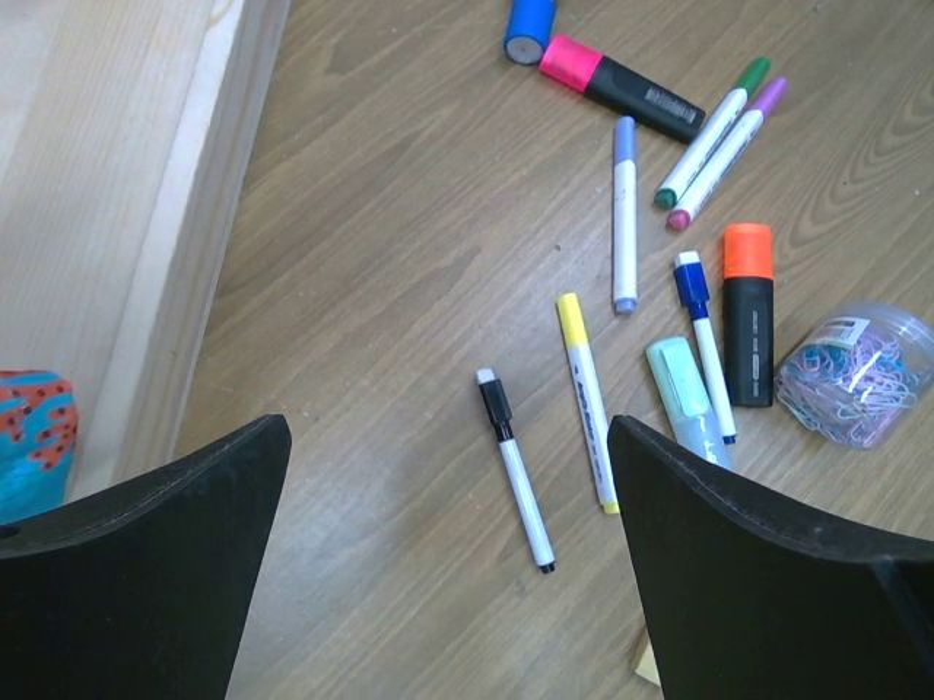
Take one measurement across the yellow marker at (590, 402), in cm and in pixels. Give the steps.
Physical size ≈ 12.2 cm
Endpoints: (566, 295), (615, 513)
Size in pixels = sqrt((615 - 566)^2 + (513 - 295)^2) = 223 px
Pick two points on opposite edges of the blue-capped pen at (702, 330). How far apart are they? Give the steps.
Physical size ≈ 11.1 cm
Endpoints: (683, 252), (731, 443)
Size in pixels = sqrt((731 - 683)^2 + (443 - 252)^2) = 197 px
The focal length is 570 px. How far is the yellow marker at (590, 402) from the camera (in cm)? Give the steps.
Depth = focal length * physical size / size in pixels = 570 * 12.2 / 223 = 31.2 cm
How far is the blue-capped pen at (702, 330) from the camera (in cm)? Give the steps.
Depth = focal length * physical size / size in pixels = 570 * 11.1 / 197 = 32.1 cm
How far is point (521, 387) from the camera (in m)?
0.322
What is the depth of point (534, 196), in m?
0.346
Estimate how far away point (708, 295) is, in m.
0.324
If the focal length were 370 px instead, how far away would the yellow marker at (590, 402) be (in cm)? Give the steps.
Depth = focal length * physical size / size in pixels = 370 * 12.2 / 223 = 20.2 cm
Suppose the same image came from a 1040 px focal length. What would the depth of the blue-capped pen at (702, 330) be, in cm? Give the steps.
Depth = focal length * physical size / size in pixels = 1040 * 11.1 / 197 = 58.6 cm
